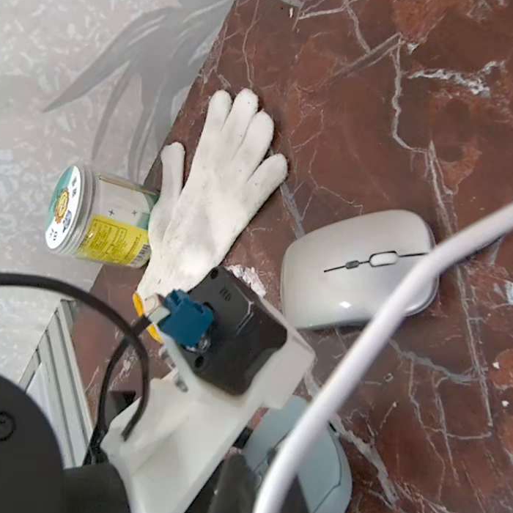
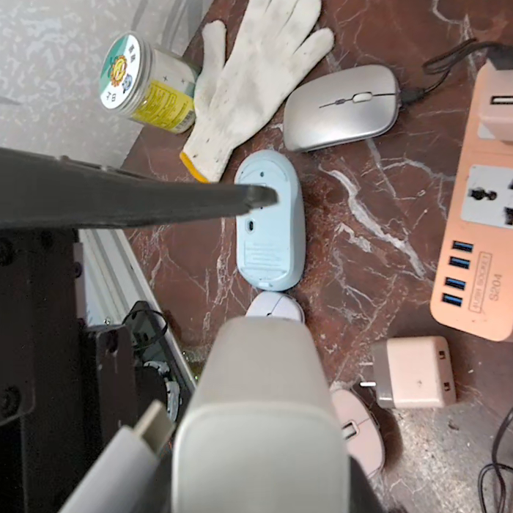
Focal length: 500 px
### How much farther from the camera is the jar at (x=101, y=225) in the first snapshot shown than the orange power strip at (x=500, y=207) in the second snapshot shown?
6.0in

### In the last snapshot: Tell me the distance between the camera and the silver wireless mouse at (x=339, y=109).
approximately 15.6in

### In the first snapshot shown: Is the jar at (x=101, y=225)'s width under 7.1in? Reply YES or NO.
YES

